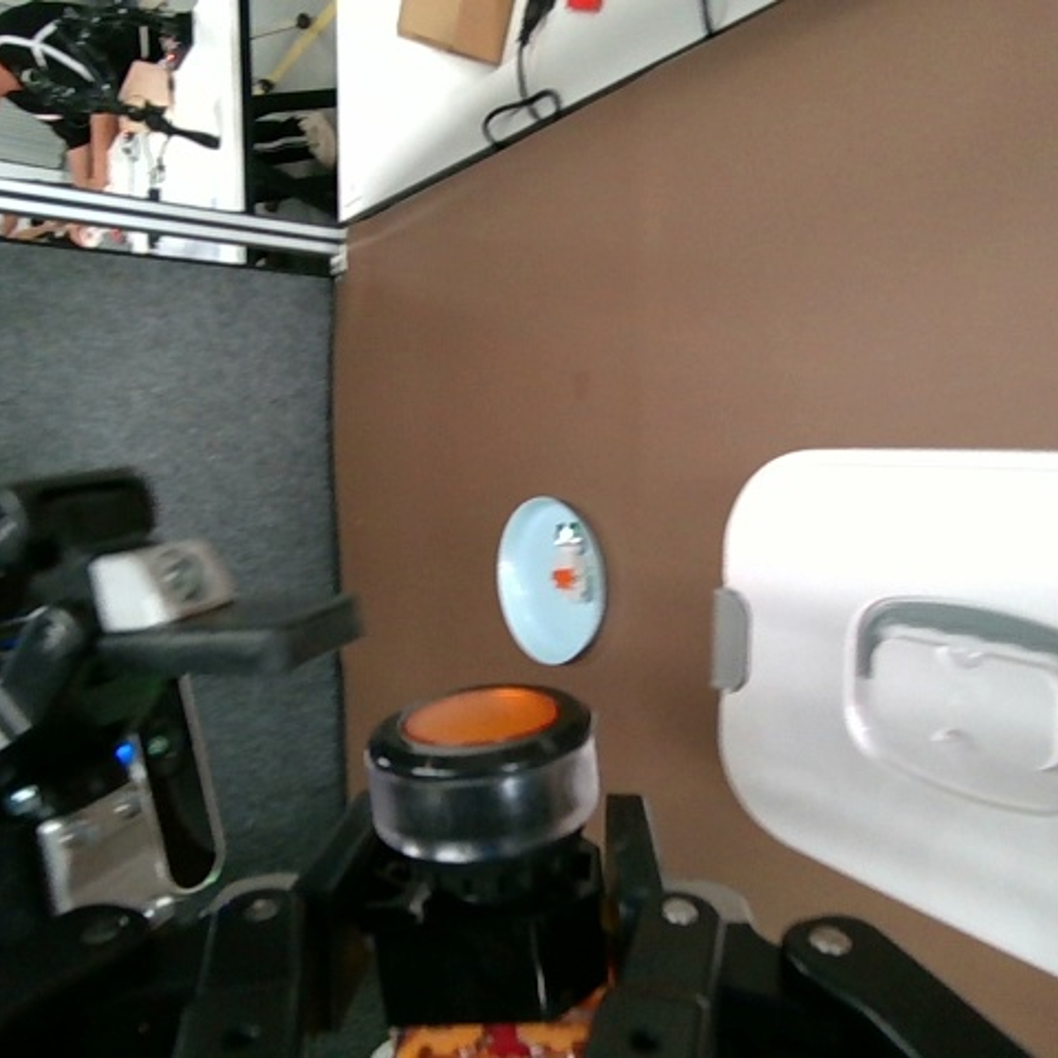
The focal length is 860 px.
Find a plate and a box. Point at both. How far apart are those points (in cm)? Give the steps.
Plate: at (547, 552), depth ~ 94.4 cm
Box: at (479, 38), depth ~ 97.9 cm
Gap in the image plane ~ 59.8 cm
Depth gap = 97.9 - 94.4 = 3.5 cm
Distance = sqrt(gap in the image plane**2 + depth gap**2) = sqrt(59.8**2 + 3.5**2) = 59.9 cm
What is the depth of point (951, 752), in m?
0.427
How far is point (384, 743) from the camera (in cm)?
13.1
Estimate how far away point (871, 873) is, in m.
0.467
